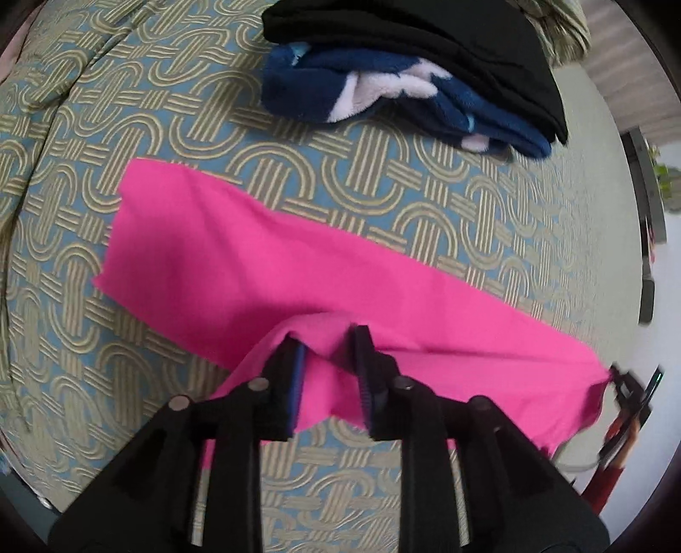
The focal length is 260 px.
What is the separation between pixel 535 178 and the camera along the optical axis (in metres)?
0.238

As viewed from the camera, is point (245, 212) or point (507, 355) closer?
point (245, 212)

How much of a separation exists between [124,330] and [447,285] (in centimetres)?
24.9

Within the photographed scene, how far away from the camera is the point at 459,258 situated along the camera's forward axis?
8.09 inches

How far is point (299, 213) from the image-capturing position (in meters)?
0.176

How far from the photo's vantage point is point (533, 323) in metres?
0.222

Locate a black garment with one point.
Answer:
(425, 33)

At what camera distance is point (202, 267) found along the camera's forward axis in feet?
0.506

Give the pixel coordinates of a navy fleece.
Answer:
[383, 98]

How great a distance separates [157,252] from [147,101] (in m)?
0.135

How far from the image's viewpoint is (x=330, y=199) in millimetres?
181

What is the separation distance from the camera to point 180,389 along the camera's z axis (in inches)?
5.98

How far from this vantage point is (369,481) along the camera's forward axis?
18.2 cm

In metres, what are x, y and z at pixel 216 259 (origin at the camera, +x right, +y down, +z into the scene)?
(-0.072, -0.007, 0.156)

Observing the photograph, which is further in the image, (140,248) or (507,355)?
(507,355)

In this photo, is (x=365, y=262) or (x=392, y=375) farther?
(x=365, y=262)

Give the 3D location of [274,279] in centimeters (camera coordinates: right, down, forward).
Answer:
(-3.4, 0.6, 16.3)

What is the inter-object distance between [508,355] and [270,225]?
0.810 ft

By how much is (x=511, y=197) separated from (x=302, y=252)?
231 mm

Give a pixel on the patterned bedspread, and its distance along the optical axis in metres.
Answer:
[383, 179], 0.190 metres
